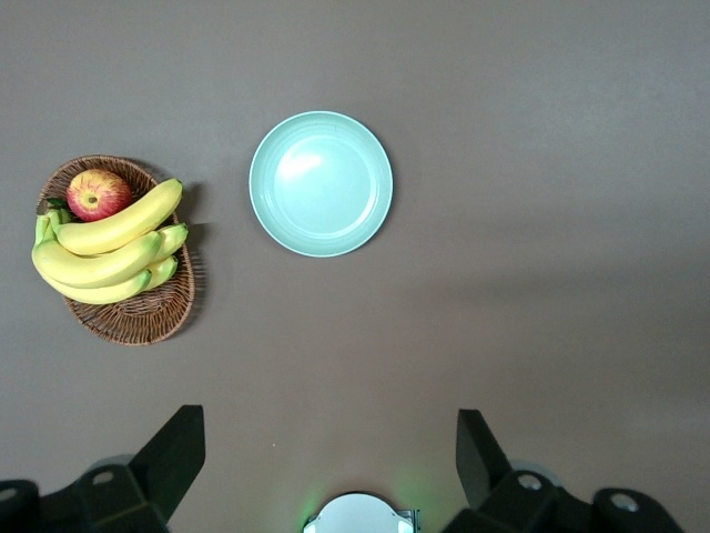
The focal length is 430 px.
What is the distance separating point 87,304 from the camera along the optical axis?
25.18 inches

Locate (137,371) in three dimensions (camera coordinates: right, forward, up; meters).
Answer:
(-0.357, 0.688, -0.161)

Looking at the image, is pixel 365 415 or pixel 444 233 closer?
pixel 444 233

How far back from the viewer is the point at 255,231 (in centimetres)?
63.3

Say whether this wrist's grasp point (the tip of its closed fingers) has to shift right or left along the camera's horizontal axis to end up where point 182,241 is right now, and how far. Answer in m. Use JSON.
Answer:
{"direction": "left", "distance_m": 0.230}

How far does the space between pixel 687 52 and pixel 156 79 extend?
2.346 ft

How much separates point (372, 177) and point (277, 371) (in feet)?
1.099

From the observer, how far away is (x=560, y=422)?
0.690 metres

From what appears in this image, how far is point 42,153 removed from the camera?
2.015 ft

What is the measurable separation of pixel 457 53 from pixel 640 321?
0.479 m

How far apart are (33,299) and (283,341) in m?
0.395

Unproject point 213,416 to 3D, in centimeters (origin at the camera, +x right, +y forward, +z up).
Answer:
(-23.8, 70.3, -23.9)

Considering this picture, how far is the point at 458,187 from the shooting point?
61.2 cm

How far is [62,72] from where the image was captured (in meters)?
0.589

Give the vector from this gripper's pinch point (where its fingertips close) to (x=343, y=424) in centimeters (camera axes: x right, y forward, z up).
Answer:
(-1.4, 53.6, -18.8)

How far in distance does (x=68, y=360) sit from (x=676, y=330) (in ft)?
3.134

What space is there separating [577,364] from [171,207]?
25.22 inches

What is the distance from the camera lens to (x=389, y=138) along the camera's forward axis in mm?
600

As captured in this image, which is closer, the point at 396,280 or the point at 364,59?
the point at 364,59

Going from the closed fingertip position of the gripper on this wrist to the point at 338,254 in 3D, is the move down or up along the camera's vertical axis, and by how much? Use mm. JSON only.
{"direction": "up", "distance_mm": 85}

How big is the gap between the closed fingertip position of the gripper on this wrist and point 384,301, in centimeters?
49.1

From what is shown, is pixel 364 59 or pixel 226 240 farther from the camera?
pixel 226 240

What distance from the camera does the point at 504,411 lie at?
27.09 inches

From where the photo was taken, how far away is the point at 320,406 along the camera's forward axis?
69.4cm

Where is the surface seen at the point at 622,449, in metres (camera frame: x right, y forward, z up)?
(0.433, 0.697, -0.291)
